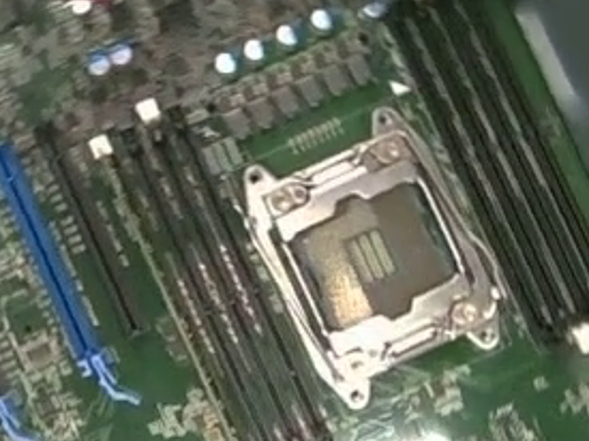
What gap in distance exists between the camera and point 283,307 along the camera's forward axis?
0.33 meters

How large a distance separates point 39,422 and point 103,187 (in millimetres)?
97

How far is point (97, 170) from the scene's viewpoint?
32.8 centimetres

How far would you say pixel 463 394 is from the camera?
0.34 m

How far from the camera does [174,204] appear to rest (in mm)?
330

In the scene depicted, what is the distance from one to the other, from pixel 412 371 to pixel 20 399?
6.07 inches

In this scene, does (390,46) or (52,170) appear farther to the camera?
(390,46)

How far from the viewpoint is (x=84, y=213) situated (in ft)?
1.05

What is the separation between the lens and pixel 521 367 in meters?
0.34

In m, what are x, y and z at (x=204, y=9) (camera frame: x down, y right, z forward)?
(-0.084, -0.036, 0.335)

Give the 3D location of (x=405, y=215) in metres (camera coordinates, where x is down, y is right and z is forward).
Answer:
(-0.002, 0.042, 0.337)

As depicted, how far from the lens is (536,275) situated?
0.34m

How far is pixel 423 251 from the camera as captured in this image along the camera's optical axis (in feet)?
1.11

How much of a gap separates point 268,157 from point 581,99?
4.70 inches

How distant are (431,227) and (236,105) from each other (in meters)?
0.09

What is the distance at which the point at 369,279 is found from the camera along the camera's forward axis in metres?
0.34

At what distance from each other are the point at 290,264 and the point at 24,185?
108mm

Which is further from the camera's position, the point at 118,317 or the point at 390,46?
the point at 390,46

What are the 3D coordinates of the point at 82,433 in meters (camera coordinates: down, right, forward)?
(0.084, -0.083, 0.324)

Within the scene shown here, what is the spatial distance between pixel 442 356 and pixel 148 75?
16.0 cm
